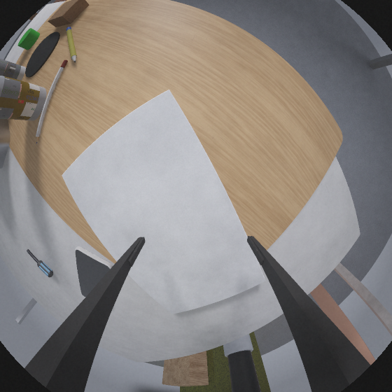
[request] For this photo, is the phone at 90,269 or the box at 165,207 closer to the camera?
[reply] the box
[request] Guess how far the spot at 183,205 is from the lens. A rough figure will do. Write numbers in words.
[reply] thirteen centimetres
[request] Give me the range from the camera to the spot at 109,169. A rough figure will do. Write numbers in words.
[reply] twelve centimetres
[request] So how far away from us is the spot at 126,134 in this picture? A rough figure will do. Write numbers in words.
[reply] twelve centimetres
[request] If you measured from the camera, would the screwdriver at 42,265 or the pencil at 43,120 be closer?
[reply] the pencil
